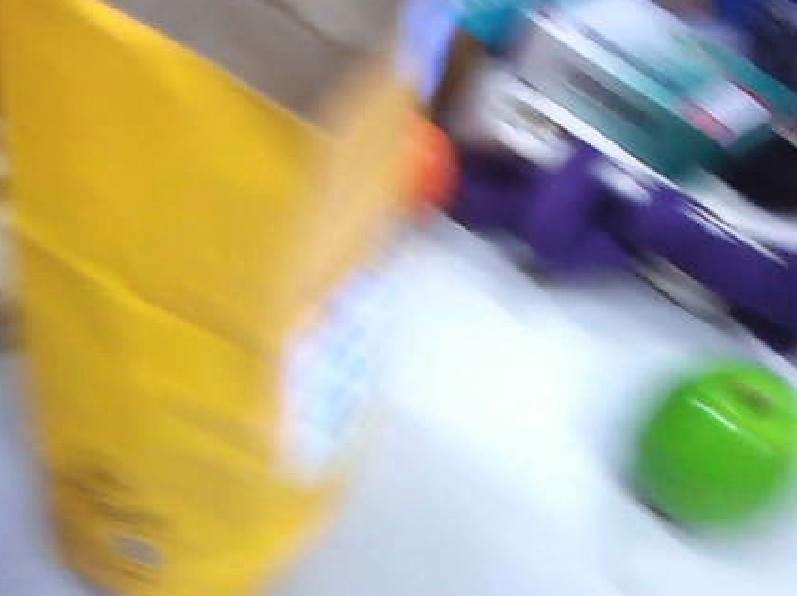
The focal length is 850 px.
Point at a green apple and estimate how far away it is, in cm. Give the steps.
Location: (726, 442)
Edges: (679, 521), (770, 370)
Apparent size = sqrt((770 - 679)^2 + (521 - 370)^2) = 176 px
Physical size: about 8.1 cm
Depth = focal length * physical size / apparent size = 850 * 8.1 / 176 = 39.1 cm
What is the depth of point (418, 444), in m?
0.44
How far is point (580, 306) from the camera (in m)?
0.52
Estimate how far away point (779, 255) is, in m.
0.49
